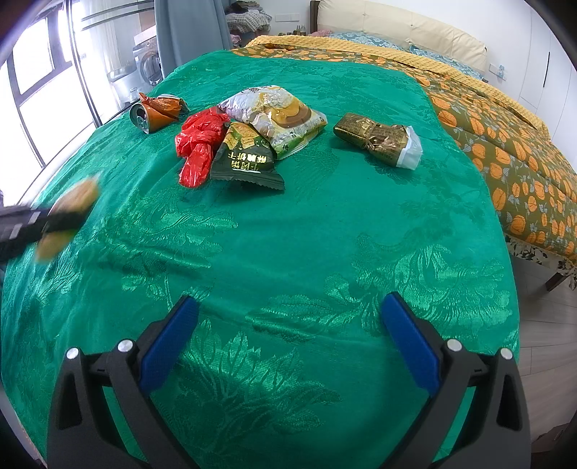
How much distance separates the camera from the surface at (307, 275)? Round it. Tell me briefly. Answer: The surface at (307, 275) has a depth from the camera of 12 centimetres.
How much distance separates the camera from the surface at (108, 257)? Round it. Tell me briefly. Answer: The surface at (108, 257) has a depth from the camera of 12 centimetres.
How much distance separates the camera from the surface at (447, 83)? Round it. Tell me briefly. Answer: The surface at (447, 83) has a depth from the camera of 50 centimetres.
